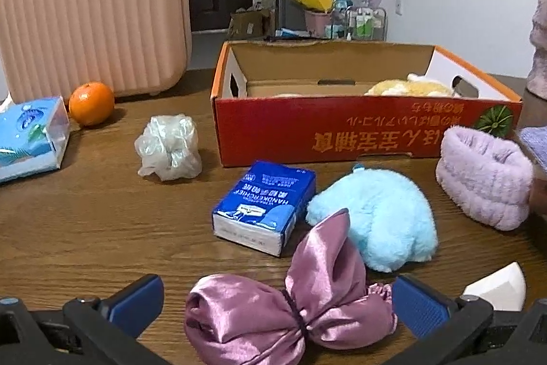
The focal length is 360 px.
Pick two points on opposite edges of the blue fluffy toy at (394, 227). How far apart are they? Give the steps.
True span ≈ 8.8 cm
Edge pixels: (333, 183), (433, 255)
Apparent span = √((433 - 333)² + (255 - 183)²) = 123 px
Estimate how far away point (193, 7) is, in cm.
417.8
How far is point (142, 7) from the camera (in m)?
0.408
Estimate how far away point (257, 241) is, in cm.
24.4
